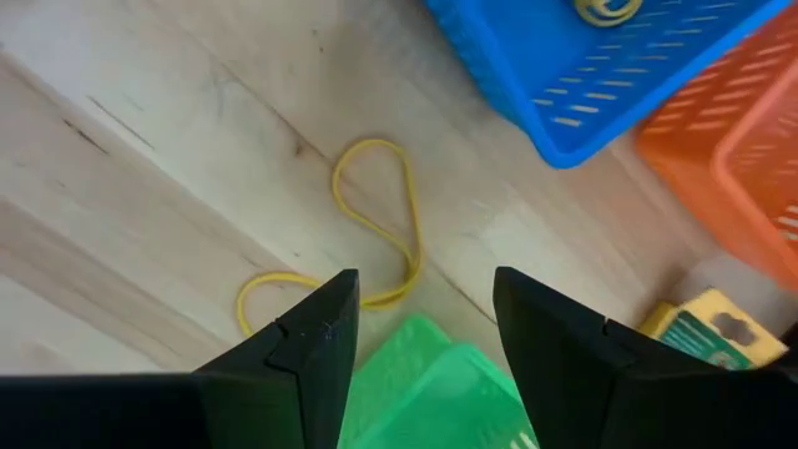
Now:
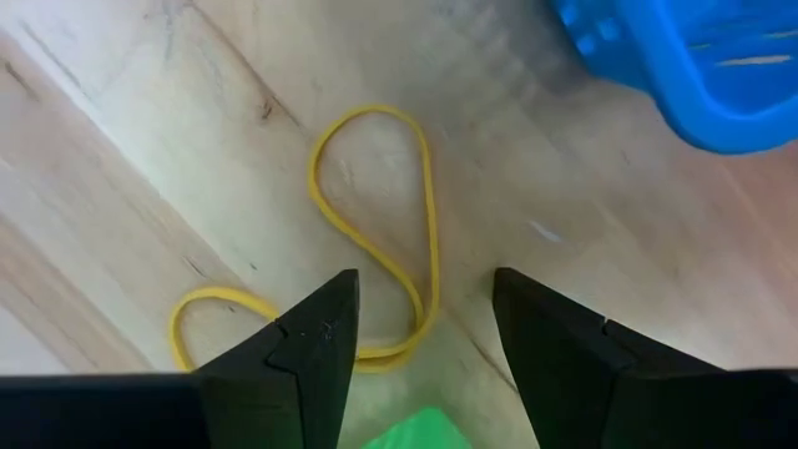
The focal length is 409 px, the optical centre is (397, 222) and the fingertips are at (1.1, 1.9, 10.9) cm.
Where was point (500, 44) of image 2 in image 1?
[434, 87]
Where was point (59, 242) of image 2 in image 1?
[136, 264]
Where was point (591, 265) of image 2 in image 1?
[506, 220]
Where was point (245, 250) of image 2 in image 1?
[289, 244]
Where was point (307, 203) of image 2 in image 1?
[332, 207]
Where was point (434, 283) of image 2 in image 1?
[420, 247]
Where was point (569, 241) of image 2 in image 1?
[493, 207]
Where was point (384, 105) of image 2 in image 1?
[376, 138]
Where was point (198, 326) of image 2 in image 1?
[256, 304]
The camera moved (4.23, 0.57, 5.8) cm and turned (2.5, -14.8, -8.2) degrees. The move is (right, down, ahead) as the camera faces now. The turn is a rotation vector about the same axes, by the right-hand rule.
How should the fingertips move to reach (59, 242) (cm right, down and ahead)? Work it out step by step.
Match in image 1: (136, 264)
Lens distortion: small
With the camera's turn undone = (136, 264) rotated by (-2.5, 14.8, 8.2) degrees = (261, 250)
Parallax in x = 261 - 59 = 202 px
Pixels from centre = 261 - 397 = -136 px
Depth = (focal length * move right - pixels from centre * move ahead) / parallax = (409 * 4.23 - (-136) * 5.8) / 202 = (1730.07 - (-788.8)) / 202 = 2518.87 / 202 = 12.5 cm
Right of the camera ≈ -10.5 cm
Down from the camera ≈ 0.6 cm
From the fingertips = (right, down, depth) - fingertips = (-10.5, 0.6, 12.5) - (1.1, 1.9, 10.9) = (-11.6, -1.3, 1.6) cm
Would the fingertips close on that exact spot? no
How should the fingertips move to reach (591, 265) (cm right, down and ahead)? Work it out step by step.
Match in image 1: (506, 220)
Lens distortion: small
With the camera's turn undone = (506, 220) rotated by (-2.5, 14.8, 8.2) degrees = (628, 264)
Parallax in x = 628 - 591 = 37 px
Pixels from centre = 628 - 397 = 231 px
Depth = (focal length * move right - pixels from centre * move ahead) / parallax = (409 * 4.23 - 231 * 5.8) / 37 = (1730.07 - 1339.8) / 37 = 390.27 / 37 = 10.5 cm
Right of the camera = (x - centre x) * depth / focal length = (591 - 397) * 10.5 / 409 = 5.0 cm
Down from the camera = (y - centre y) * depth / focal length = (265 - 222) * 10.5 / 409 = 1.1 cm
From the fingertips = (right, down, depth) - fingertips = (5.0, 1.1, 10.5) - (1.1, 1.9, 10.9) = (3.9, -0.8, -0.4) cm
Would the fingertips close on that exact spot? maybe
